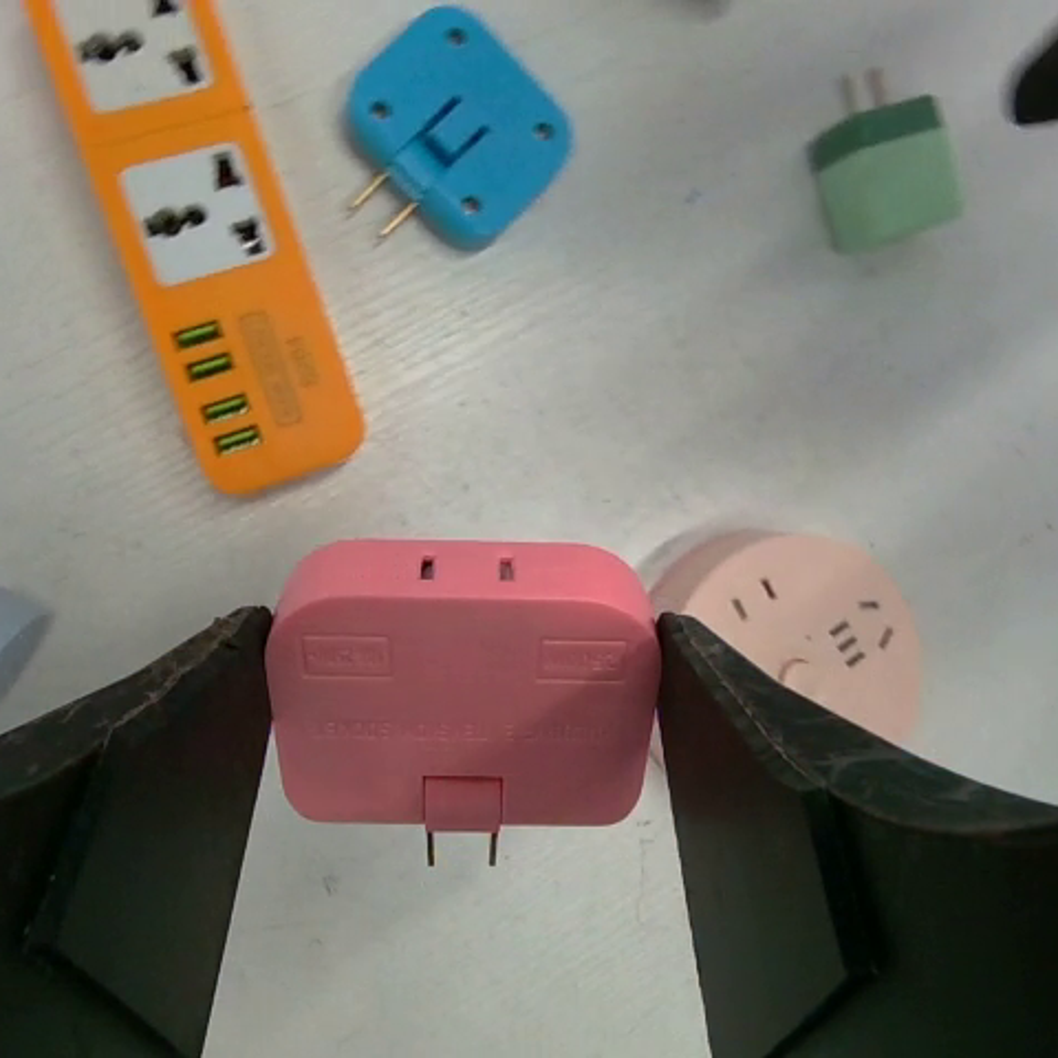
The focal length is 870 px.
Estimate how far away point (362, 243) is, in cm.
28.4
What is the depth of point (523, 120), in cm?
28.1
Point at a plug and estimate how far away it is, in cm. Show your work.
Position in the image: (452, 122)
Edge pixels: (370, 64), (514, 220)
Size in pixels = sqrt((514 - 370)^2 + (220 - 64)^2) = 212 px
Physical size ≈ 6.5 cm
Depth = focal length * physical size / size in pixels = 870 * 6.5 / 212 = 26.7 cm
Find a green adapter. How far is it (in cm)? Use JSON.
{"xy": [882, 164], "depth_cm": 30.3}
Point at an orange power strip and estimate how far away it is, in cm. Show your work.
Position in the image: (153, 98)
Edge pixels: (121, 254), (280, 194)
Size in pixels = sqrt((280 - 121)^2 + (254 - 194)^2) = 170 px
Physical size ≈ 4.7 cm
Depth = focal length * physical size / size in pixels = 870 * 4.7 / 170 = 24.1 cm
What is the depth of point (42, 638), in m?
0.262
